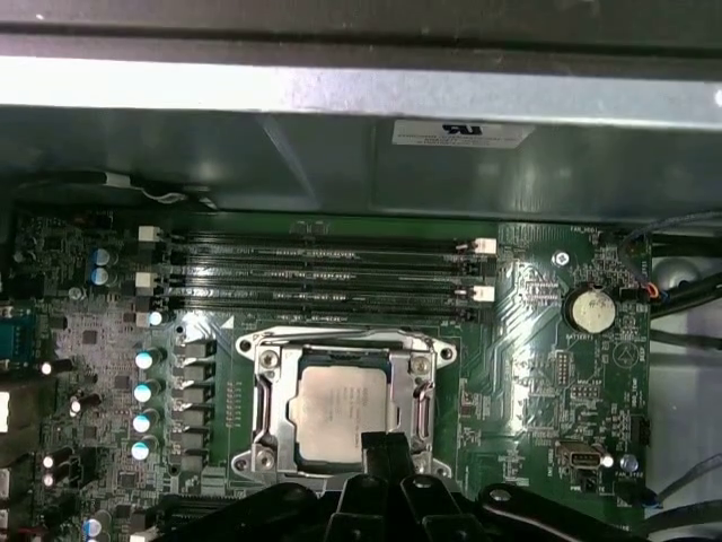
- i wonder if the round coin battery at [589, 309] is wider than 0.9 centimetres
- yes
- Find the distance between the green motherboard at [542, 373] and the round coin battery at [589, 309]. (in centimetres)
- approximately 3.6 centimetres
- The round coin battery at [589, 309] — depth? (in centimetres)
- approximately 20.4 centimetres
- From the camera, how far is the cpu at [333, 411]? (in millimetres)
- approximately 201 millimetres
